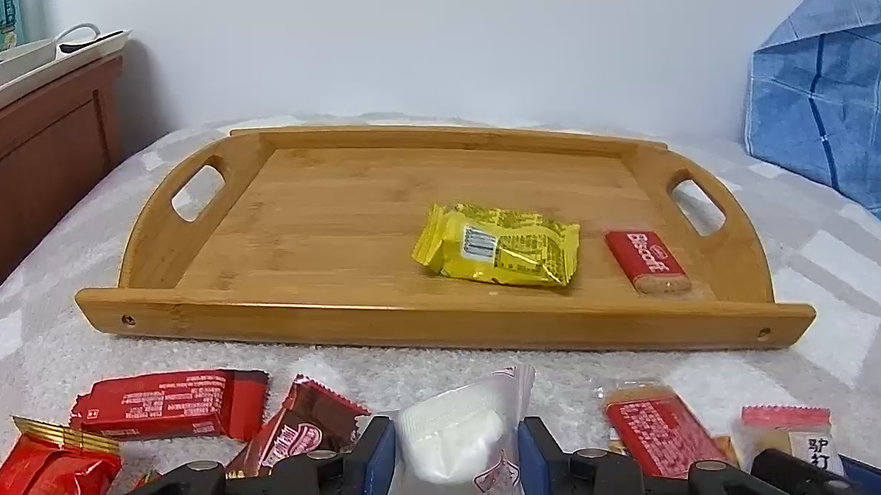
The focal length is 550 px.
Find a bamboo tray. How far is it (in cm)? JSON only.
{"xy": [301, 248], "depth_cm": 31.0}
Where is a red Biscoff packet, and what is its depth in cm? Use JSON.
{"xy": [203, 400], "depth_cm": 20.4}
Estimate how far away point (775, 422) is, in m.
0.203
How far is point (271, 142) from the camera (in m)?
0.441
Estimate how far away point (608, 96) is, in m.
0.654
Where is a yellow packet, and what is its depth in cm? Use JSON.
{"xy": [467, 241], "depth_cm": 28.0}
